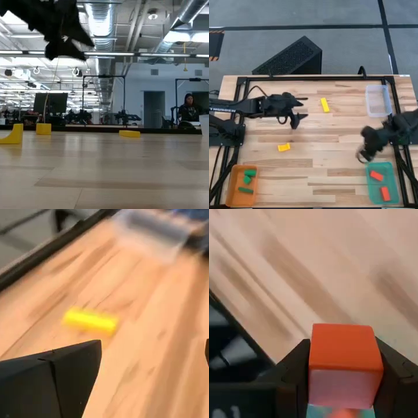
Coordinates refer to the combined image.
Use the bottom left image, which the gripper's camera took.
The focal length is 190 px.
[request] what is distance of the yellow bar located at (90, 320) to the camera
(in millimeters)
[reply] 336 millimeters
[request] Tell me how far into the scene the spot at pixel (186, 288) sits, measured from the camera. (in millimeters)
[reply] 421 millimeters
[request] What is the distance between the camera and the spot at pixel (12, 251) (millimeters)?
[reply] 1834 millimeters
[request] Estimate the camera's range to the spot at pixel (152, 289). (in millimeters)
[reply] 411 millimeters
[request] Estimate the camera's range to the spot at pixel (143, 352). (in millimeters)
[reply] 317 millimeters
